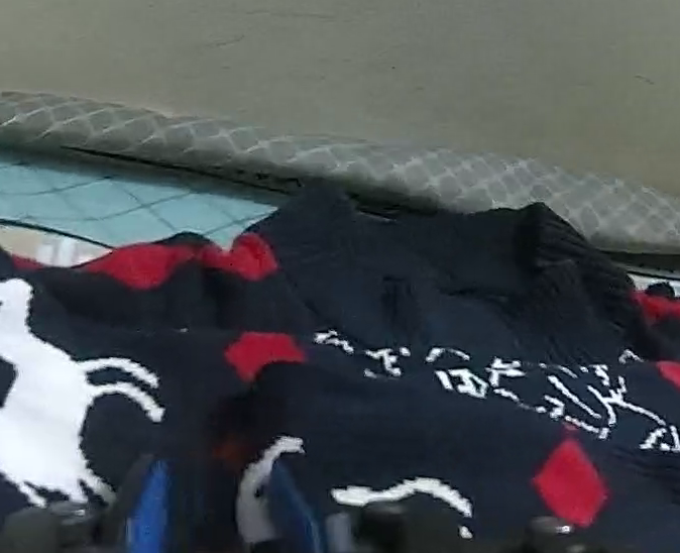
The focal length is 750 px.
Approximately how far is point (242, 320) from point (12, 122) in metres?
0.152

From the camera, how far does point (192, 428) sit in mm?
169

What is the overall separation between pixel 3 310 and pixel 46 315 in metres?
0.012

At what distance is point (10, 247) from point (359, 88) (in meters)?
0.178

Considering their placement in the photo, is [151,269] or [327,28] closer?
[151,269]

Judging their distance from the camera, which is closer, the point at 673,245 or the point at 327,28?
the point at 327,28

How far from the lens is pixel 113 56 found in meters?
0.312

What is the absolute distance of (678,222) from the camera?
0.376 m

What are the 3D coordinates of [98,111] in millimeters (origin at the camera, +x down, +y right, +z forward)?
(-71, -101, 304)

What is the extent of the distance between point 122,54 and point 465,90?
6.30 inches

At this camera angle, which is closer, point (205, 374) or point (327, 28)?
point (205, 374)

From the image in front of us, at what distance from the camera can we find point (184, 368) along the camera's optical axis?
18.4 centimetres

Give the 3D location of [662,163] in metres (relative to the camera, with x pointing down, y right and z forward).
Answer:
(-0.063, 0.182, 0.393)

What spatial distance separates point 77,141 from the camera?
0.296 metres

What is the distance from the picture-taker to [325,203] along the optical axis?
28.0cm

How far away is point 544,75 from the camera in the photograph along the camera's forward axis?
353 millimetres

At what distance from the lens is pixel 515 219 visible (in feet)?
1.097

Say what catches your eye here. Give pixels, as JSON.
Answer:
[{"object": "small navy sweater", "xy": [457, 373]}]
